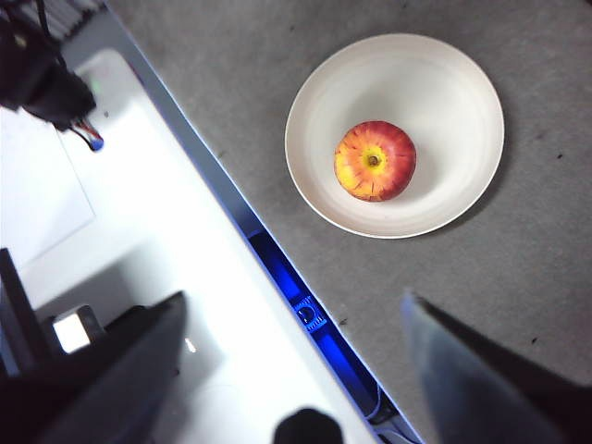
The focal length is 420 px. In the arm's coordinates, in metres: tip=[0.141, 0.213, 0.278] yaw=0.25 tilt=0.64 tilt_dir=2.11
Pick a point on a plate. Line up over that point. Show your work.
Plate: at (413, 82)
Where the gripper would land: (360, 315)
Error right in the picture ≈ 0.058 m
Error up in the picture ≈ 0.225 m
Picture right, in the arm's axes = (cos(yaw), sin(yaw)) = (cos(0.25), sin(0.25)) = (0.969, 0.247)
Picture up, in the arm's axes = (-sin(yaw), cos(yaw)) = (-0.247, 0.969)
Move = error right × picture right + error up × picture up = 0.058 × (0.969, 0.247) + 0.225 × (-0.247, 0.969) = (0.001, 0.232) m
Goal = tip + move = (0.141, 0.213) + (0.001, 0.232) = (0.142, 0.445) m
Distance to move = √(0.001² + 0.232²) = 0.232 m
Already lined up (within 0.02 m)? 0.232 ≥ 0.02, so no
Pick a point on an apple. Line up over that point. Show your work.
Apple: at (375, 154)
Where the gripper would land: (360, 315)
Error right in the picture ≈ 0.020 m
Error up in the picture ≈ 0.131 m
Picture right, in the arm's axes = (cos(yaw), sin(yaw)) = (cos(0.25), sin(0.25)) = (0.969, 0.247)
Picture up, in the arm's axes = (-sin(yaw), cos(yaw)) = (-0.247, 0.969)
Move = error right × picture right + error up × picture up = 0.020 × (0.969, 0.247) + 0.131 × (-0.247, 0.969) = (-0.013, 0.132) m
Goal = tip + move = (0.141, 0.213) + (-0.013, 0.132) = (0.128, 0.345) m
Distance to move = √((-0.013)² + 0.132²) = 0.133 m
Already lined up (within 0.02 m)? 0.133 ≥ 0.02, so no
